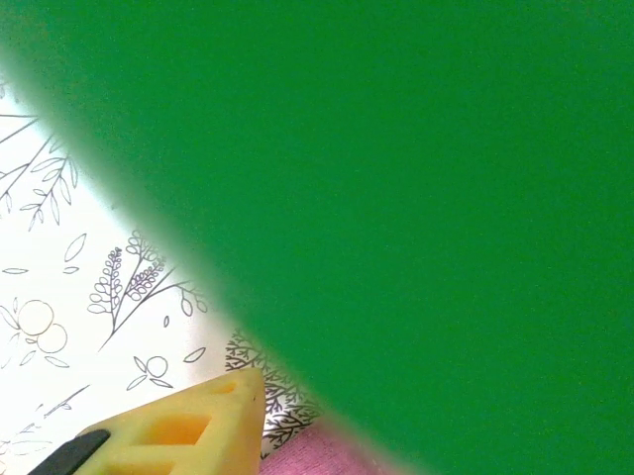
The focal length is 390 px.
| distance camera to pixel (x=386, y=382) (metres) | 0.094 |
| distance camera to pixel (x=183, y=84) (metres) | 0.102 |
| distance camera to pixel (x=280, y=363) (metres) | 0.102 |
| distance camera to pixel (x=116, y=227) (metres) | 0.106 |
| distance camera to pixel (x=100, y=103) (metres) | 0.106 |
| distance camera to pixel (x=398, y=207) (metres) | 0.096 |
